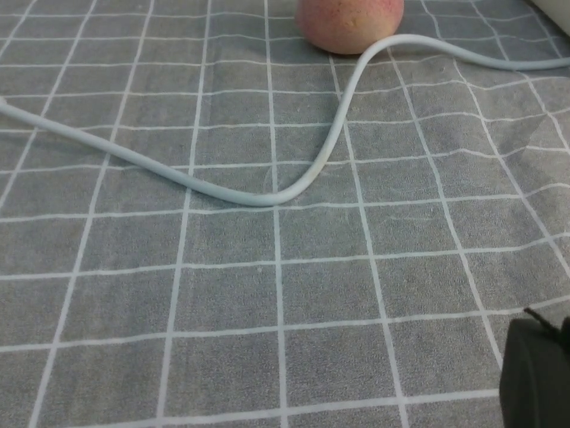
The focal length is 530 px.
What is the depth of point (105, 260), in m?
0.25
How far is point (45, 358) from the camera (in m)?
0.21
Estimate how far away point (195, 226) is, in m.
0.27
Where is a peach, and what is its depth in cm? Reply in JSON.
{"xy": [342, 25], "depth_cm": 38.4}
